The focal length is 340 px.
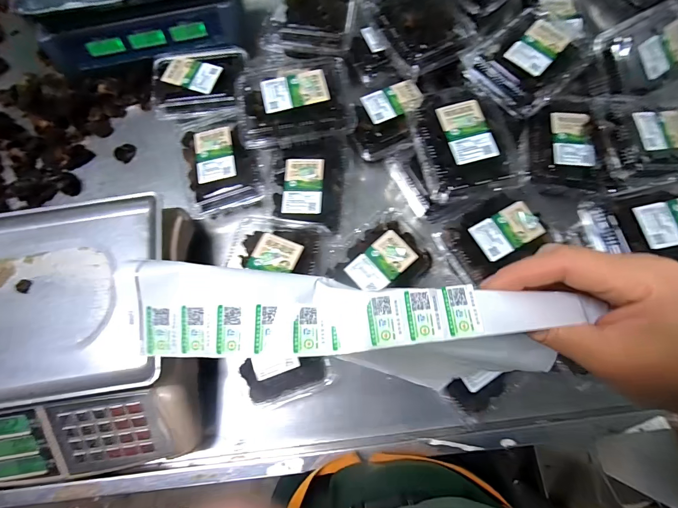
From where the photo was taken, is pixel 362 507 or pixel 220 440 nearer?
pixel 362 507

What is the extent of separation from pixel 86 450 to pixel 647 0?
1.190m

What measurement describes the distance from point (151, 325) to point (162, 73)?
1.911 feet

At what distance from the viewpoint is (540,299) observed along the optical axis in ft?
0.586

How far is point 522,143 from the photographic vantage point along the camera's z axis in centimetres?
57.7

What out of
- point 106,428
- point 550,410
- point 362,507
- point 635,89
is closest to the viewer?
point 362,507

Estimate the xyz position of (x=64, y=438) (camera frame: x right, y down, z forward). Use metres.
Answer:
(-0.339, 0.228, 0.415)

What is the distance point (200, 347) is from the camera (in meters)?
0.173

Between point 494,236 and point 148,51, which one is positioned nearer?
point 494,236

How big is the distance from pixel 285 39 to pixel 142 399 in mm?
563

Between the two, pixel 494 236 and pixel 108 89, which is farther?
pixel 108 89

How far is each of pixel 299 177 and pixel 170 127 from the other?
0.992ft

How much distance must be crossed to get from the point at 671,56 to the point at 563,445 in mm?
1051

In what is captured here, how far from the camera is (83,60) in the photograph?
602 millimetres

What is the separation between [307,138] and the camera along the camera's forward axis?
511 mm

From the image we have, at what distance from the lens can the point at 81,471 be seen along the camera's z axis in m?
0.431

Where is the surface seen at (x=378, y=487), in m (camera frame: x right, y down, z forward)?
(0.042, 0.250, 0.358)

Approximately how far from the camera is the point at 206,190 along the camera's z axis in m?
0.526

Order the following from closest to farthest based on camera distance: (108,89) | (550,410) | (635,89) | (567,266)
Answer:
(567,266) → (550,410) → (635,89) → (108,89)

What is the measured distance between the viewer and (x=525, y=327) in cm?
17.4

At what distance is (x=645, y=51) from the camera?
52.8 centimetres

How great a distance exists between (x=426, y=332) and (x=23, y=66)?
0.999 meters

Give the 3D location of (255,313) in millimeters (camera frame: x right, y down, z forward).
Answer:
(-43, 31, 174)
